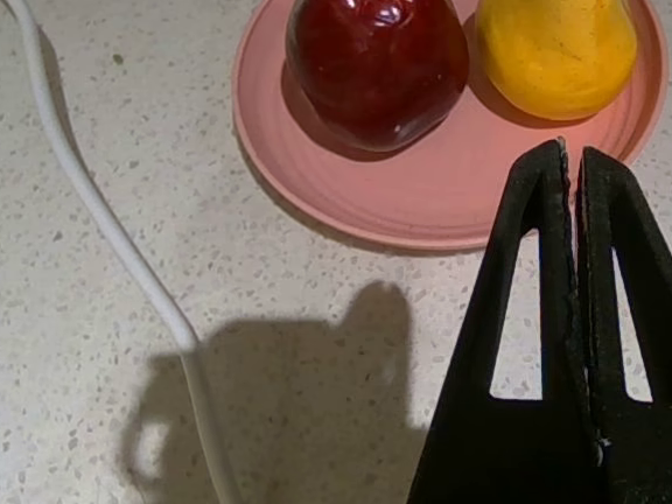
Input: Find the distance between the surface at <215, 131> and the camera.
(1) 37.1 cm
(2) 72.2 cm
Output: 1
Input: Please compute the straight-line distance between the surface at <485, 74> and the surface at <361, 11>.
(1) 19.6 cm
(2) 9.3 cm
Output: 2
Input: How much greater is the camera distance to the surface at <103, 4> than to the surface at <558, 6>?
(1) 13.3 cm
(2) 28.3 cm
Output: 1
